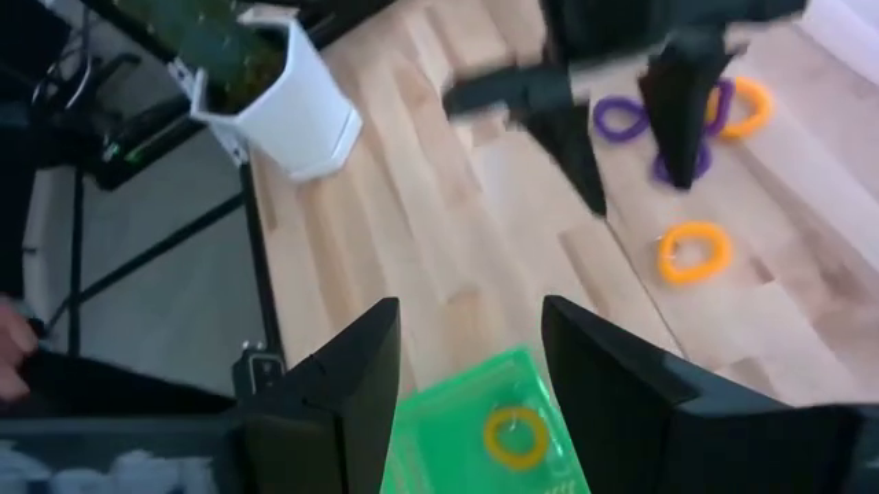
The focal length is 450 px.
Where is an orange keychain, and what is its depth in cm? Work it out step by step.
Location: (703, 231)
Opposite edges: (694, 222), (694, 281)
Size in the image = 281 - 222 = 59 px
Real size ~ 5.0 cm
Depth = focal length * real size / size in the image = 450 * 5.0 / 59 = 38.1 cm
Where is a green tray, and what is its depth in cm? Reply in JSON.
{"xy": [441, 461], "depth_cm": 39.2}
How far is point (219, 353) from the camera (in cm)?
161.8
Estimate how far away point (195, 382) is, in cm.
162.0
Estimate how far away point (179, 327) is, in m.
1.739
